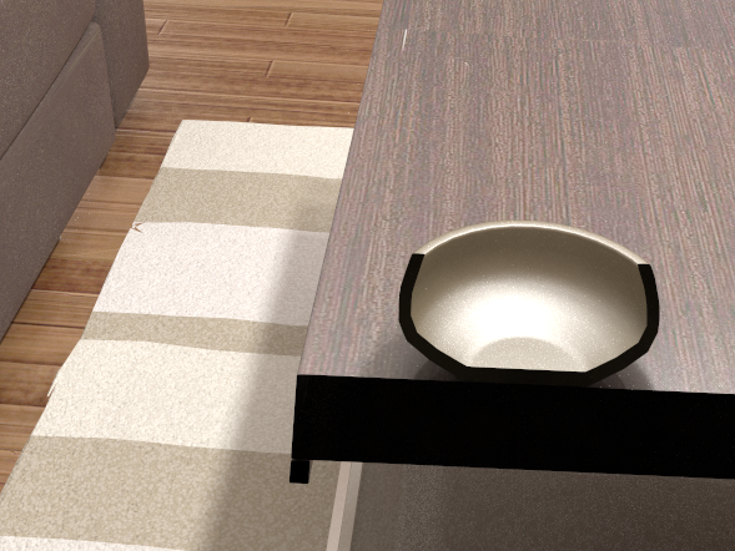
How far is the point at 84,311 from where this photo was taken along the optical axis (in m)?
1.80

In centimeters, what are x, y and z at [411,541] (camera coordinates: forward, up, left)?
(111, -26, -4)

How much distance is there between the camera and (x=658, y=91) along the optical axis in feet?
4.10

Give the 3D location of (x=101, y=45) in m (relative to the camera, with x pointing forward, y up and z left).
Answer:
(1.97, 0.41, 0.47)

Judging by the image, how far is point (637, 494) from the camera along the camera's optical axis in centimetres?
116

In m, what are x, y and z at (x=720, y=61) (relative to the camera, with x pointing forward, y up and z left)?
(1.31, 0.26, -0.43)

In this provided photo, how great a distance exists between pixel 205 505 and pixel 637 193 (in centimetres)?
73

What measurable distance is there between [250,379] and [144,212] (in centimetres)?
49

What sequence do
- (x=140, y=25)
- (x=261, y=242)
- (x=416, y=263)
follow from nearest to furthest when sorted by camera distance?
1. (x=416, y=263)
2. (x=261, y=242)
3. (x=140, y=25)

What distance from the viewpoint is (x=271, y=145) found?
2.19m

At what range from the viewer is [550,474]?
1.18 metres

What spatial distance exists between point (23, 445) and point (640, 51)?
38.9 inches

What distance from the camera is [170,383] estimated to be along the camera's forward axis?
1.67m

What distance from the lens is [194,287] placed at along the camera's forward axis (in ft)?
6.06

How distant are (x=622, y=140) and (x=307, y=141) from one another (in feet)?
3.68

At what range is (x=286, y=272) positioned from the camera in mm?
1876

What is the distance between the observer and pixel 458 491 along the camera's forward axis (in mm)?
1163

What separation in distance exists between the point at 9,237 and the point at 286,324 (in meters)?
0.44

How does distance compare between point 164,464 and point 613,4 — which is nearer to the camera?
point 613,4

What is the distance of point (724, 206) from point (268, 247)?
3.30 ft

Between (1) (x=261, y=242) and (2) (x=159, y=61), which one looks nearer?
(1) (x=261, y=242)

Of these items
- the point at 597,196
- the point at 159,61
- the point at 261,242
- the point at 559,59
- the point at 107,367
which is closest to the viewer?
the point at 597,196

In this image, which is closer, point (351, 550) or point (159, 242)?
point (351, 550)
